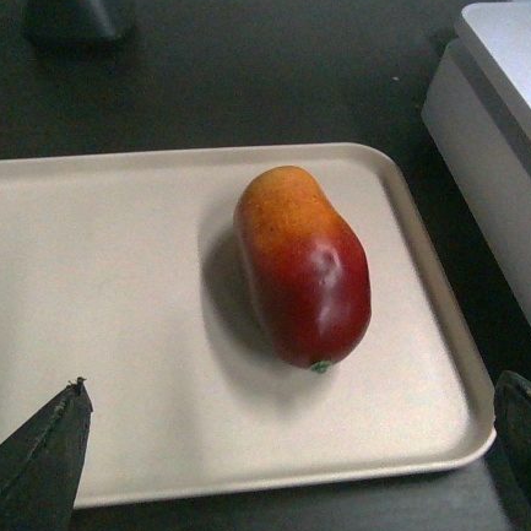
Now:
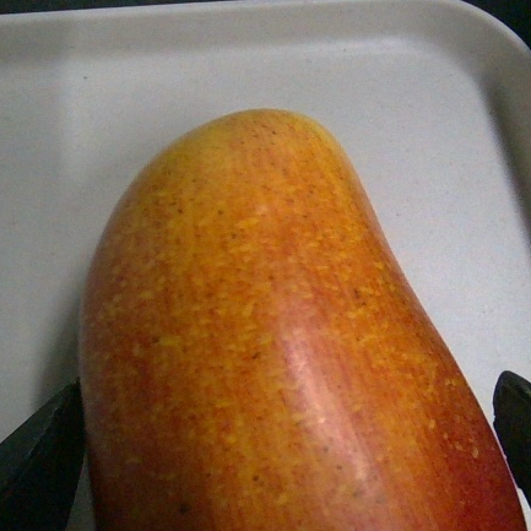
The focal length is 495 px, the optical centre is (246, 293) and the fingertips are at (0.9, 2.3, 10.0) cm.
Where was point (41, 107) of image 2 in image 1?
[197, 182]
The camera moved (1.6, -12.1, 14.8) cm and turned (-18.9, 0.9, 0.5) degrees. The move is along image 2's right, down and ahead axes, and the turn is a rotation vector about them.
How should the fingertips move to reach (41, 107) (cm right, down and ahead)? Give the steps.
In image 1: (197, 182)
Lens distortion: small
Without the rotation = (197, 182) rotated by (18.9, -0.9, -0.5) degrees = (179, -11)
Parallax in x = 179 - 41 = 138 px
Pixels from centre = 179 - 246 = -67 px
Depth = (focal length × move right - pixels from centre × move ahead) / parallax = (495 × 1.6 - (-67) × 14.8) / 138 = (792 - (-991.6)) / 138 = 1783.6 / 138 = 12.9 cm
Right of the camera = (x - centre x) × depth / focal length = (41 - 246) × 12.9 / 495 = -5.3 cm
Down from the camera = (y - centre y) × depth / focal length = (107 - 293) × 12.9 / 495 = -4.8 cm
Offset = (right, down, depth) - fingertips = (-5.3, -4.8, 12.9) - (0.9, 2.3, 10.0) = (-6.2, -7.1, 2.9) cm
Between the fingers? no
